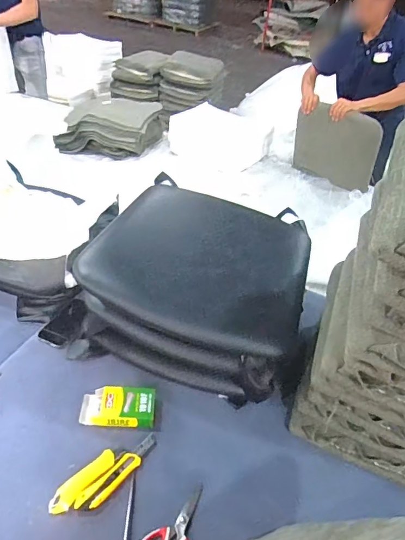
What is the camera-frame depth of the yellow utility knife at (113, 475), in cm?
81.9
